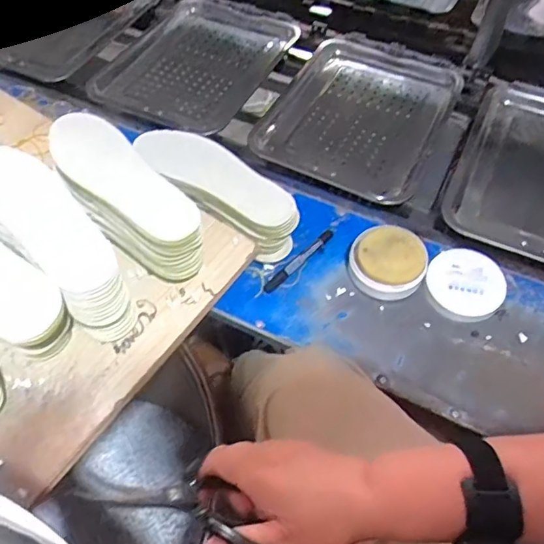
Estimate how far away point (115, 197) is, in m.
0.625
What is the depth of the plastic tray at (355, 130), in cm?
88.5
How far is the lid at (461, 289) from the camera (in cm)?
70.6
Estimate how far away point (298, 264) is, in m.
0.731
